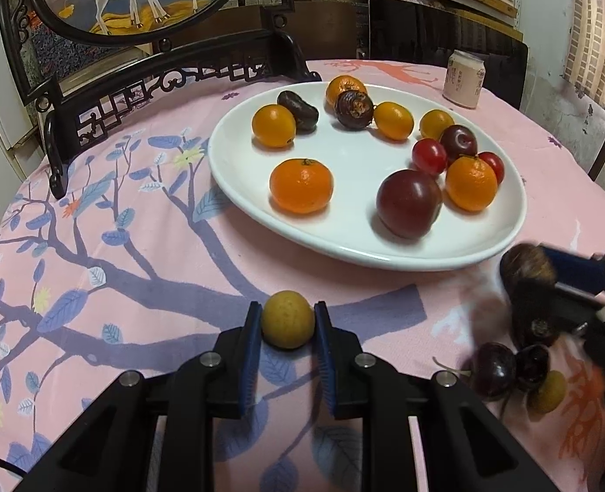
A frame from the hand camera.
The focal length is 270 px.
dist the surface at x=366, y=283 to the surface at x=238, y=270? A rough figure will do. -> 73 millimetres
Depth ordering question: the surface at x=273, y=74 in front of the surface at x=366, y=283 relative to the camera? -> nope
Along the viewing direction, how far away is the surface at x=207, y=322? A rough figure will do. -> 131 millimetres
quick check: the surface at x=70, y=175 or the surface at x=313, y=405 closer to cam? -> the surface at x=313, y=405
